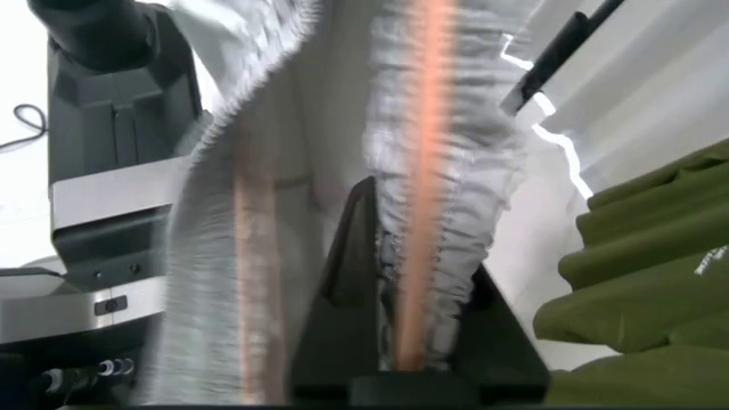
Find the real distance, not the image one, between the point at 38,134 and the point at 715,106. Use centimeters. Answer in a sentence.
From the point at 38,134 to the point at 715,106 it is 190.9 centimeters.

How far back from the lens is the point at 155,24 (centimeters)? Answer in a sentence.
From where the picture was taken, the point at 155,24 is about 40.7 centimeters away.

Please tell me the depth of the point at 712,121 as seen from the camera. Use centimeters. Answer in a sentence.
Measured from the camera, the point at 712,121 is 98.6 centimeters away.

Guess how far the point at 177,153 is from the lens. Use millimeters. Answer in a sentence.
Seen from the camera, the point at 177,153 lies at a depth of 371 millimeters.

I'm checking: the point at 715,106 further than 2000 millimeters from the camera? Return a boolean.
False

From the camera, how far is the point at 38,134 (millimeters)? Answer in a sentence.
From the viewpoint of this photo, the point at 38,134 is 1056 millimeters away.

